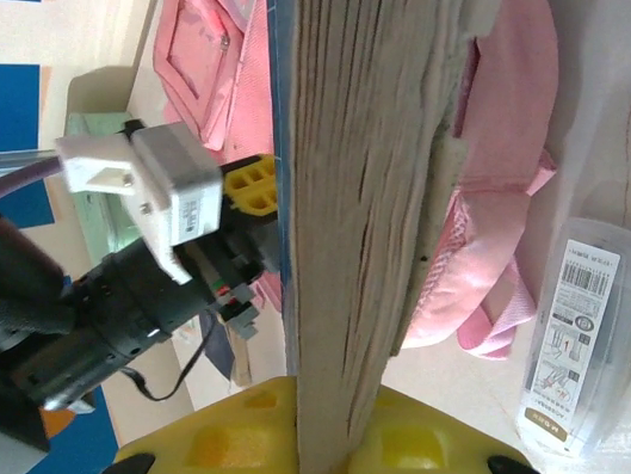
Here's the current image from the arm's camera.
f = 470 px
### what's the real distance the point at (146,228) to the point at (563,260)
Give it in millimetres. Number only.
200

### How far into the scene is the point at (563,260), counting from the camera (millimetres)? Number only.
229

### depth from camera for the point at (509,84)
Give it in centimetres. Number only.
21.3

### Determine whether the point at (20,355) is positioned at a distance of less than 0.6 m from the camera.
Yes.

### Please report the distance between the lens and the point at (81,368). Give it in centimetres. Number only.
24.1

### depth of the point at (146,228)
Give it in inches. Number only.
8.3

